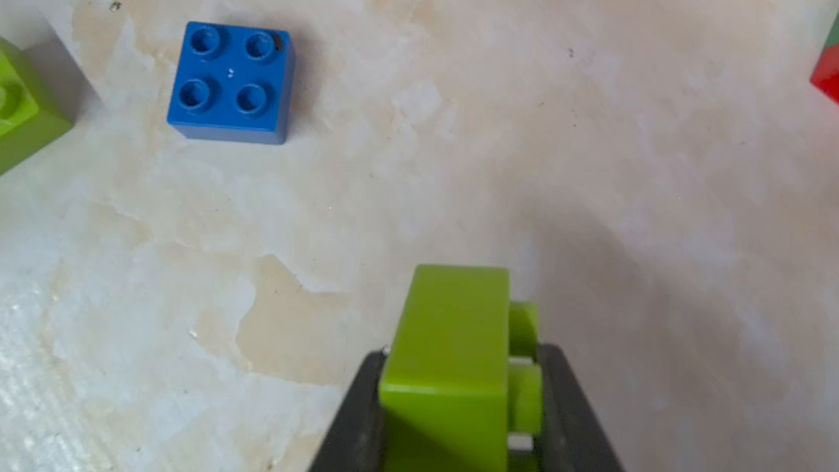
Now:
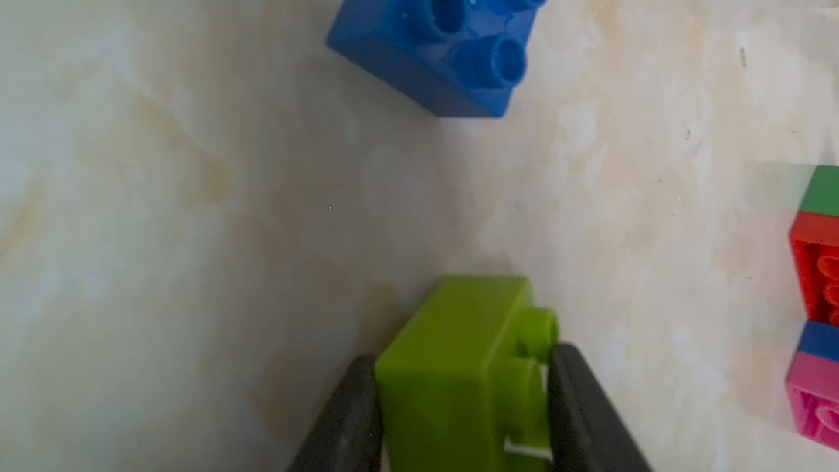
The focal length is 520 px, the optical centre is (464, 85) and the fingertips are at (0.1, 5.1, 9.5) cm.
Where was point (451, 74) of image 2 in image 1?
[222, 124]
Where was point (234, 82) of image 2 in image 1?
[140, 179]
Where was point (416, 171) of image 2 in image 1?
[275, 183]
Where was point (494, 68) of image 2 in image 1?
[238, 108]
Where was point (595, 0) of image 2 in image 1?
[405, 6]
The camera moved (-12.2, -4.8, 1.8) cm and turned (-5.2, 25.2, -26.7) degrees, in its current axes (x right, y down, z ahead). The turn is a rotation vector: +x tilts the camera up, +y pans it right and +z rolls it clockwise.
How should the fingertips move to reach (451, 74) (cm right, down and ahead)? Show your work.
Match in image 1: (222, 124)
Lens distortion: small
Corrected for the turn = (222, 124) rotated by (5.2, -25.2, 26.7) degrees = (-127, -145)
Parallax in x = -127 - 451 = -578 px
Pixels from centre = -127 - 464 = -591 px
Depth = (focal length * move right - pixels from centre * move ahead) / parallax = (520 * (-12.2) - (-591) * 1.8) / (-578) = (-6344 - (-1063.8)) / (-578) = -5280.2 / (-578) = 9.1 cm
Right of the camera = (x - centre x) * depth / focal length = (451 - 464) * 9.1 / 520 = -0.2 cm
Down from the camera = (y - centre y) * depth / focal length = (74 - 85) * 9.1 / 520 = -0.2 cm
Offset = (right, down, depth) - fingertips = (-0.2, -0.2, 9.1) - (0.1, 5.1, 9.5) = (-0.3, -5.3, -0.4) cm
Between the fingers? no
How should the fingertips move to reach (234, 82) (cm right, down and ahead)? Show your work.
Match in image 1: (140, 179)
Lens distortion: small
Corrected for the turn = (140, 179) rotated by (5.2, -25.2, 26.7) degrees = (-335, -146)
Parallax in x = -335 - 234 = -569 px
Pixels from centre = -335 - 464 = -799 px
Depth = (focal length * move right - pixels from centre * move ahead) / parallax = (520 * (-12.2) - (-799) * 1.8) / (-569) = (-6344 - (-1438.2)) / (-569) = -4905.8 / (-569) = 8.6 cm
Right of the camera = (x - centre x) * depth / focal length = (234 - 464) * 8.6 / 520 = -3.8 cm
Down from the camera = (y - centre y) * depth / focal length = (82 - 85) * 8.6 / 520 = 0.0 cm
Offset = (right, down, depth) - fingertips = (-3.8, 0.0, 8.6) - (0.1, 5.1, 9.5) = (-3.9, -5.1, -0.9) cm
Between the fingers? no
